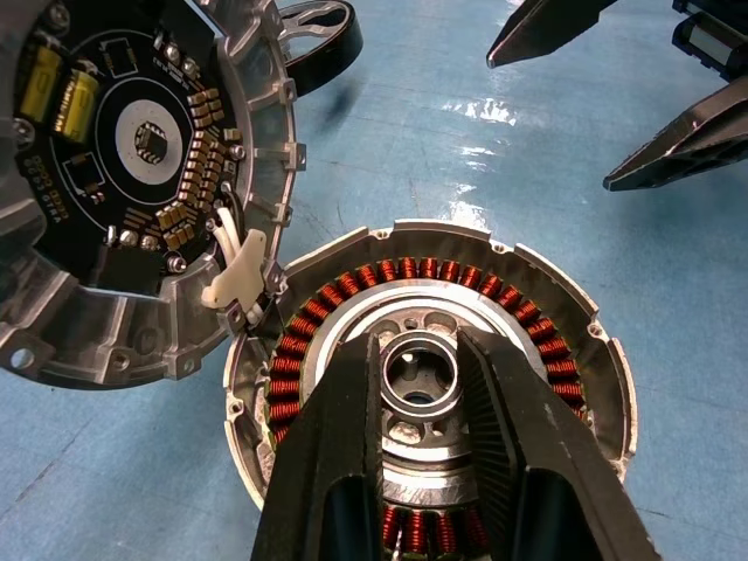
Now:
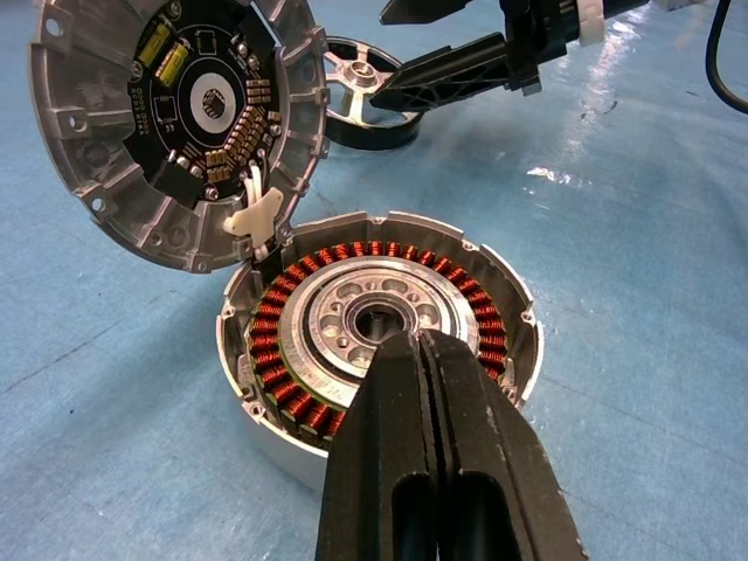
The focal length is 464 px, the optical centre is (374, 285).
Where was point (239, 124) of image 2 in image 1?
[190, 160]
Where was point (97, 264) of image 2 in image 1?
hidden
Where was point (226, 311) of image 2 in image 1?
[231, 407]
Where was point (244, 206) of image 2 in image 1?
[222, 266]
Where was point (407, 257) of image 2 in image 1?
[428, 275]
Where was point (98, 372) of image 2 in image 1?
[80, 499]
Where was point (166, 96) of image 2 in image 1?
[80, 155]
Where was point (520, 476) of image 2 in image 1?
on the gripper
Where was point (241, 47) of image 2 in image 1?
[170, 51]
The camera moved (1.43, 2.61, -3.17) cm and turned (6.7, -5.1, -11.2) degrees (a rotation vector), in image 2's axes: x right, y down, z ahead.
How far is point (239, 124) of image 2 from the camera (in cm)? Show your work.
In image 1: (190, 160)
Lens distortion: small
Without the rotation = (190, 160) rotated by (-6.7, 5.1, 11.2) degrees = (261, 192)
Parallax in y = 192 - 124 = 68 px
Pixels from centre = 192 - 285 = -93 px
Depth = (focal length * move down - pixels from centre * move ahead) / parallax = (464 * 2.61 - (-93) * (-3.17)) / 68 = (1211.04 - 294.81) / 68 = 916.23 / 68 = 13.5 cm
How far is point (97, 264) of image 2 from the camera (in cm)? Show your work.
In image 1: hidden, so can't triangulate
Depth ≈ 18.2 cm
